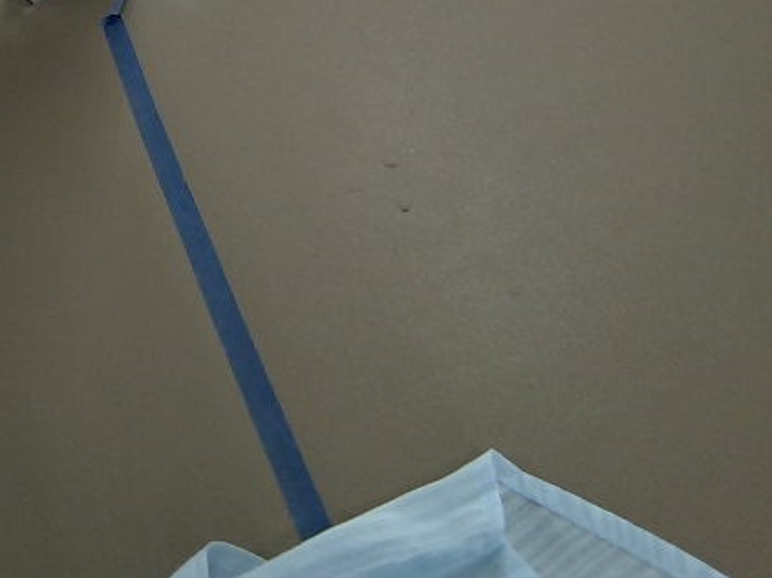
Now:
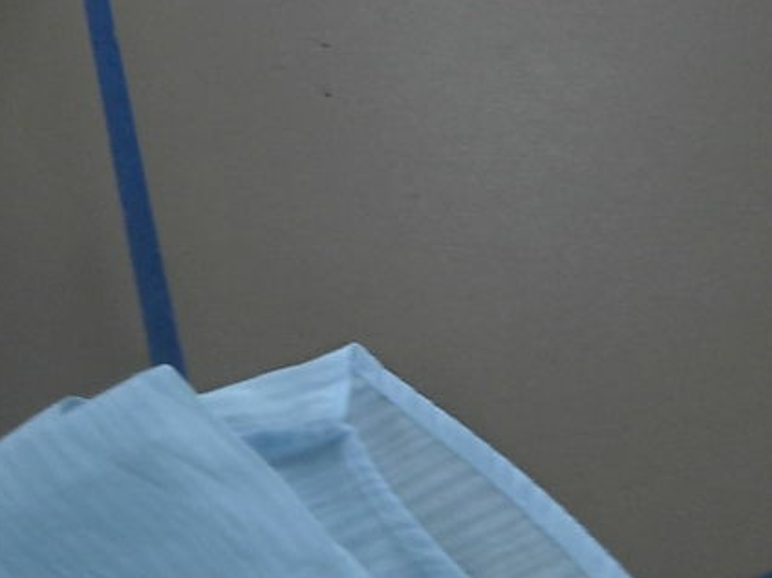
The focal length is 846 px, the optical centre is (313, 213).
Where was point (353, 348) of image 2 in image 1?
[492, 455]
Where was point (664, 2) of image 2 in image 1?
[706, 88]
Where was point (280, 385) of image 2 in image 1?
[422, 502]
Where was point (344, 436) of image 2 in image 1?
[501, 548]
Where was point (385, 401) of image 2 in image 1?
[533, 504]
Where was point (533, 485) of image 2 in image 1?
[709, 570]
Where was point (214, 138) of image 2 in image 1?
[301, 264]
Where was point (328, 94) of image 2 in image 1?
[405, 209]
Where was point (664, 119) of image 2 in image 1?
[736, 193]
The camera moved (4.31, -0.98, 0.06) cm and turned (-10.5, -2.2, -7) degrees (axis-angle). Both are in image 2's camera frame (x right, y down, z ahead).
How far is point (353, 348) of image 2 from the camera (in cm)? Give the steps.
Same point in image 1: (492, 455)
Lens distortion: small
Corrected for the turn = (492, 455) rotated by (10.5, 2.2, 7) degrees = (498, 317)
Shift in x = 498 − 353 = 145 px
Pixels from centre = 498 − 313 = 185 px
Depth = (focal length × move right − pixels from centre × move ahead) ÷ shift = (846 × 4.31 − 185 × 0.06) ÷ 145 = (3646.26 − 11.1) ÷ 145 = 3635.16 ÷ 145 = 25.1 cm
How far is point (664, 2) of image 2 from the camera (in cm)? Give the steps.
Same point in image 1: (706, 88)
Lens distortion: small
Corrected for the turn = (706, 88) rotated by (10.5, 2.2, 7) degrees = (786, -25)
Shift in x = 786 − 664 = 122 px
Pixels from centre = 786 − 313 = 473 px
Depth = (focal length × move right − pixels from centre × move ahead) ÷ shift = (846 × 4.31 − 473 × 0.06) ÷ 122 = (3646.26 − 28.38) ÷ 122 = 3617.88 ÷ 122 = 29.7 cm
